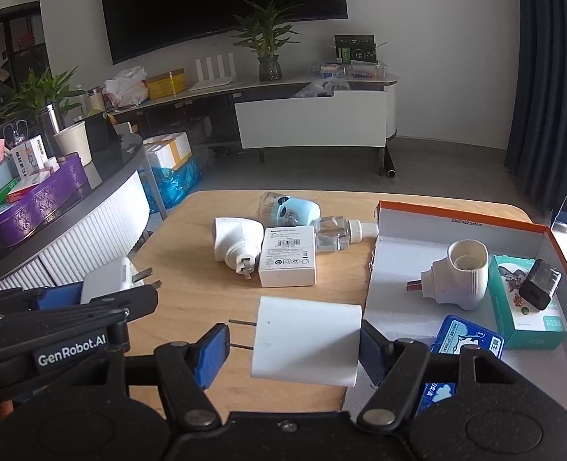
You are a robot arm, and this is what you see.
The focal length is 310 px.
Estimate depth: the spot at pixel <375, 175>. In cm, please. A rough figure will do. 131 centimetres
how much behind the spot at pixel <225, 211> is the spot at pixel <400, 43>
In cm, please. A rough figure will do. 74 centimetres
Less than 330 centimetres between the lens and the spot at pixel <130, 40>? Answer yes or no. yes
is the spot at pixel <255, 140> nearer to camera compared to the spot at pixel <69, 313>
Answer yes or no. no
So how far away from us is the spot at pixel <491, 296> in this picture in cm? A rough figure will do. 25 centimetres
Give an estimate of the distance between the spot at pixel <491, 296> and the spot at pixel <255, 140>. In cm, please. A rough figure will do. 111 centimetres
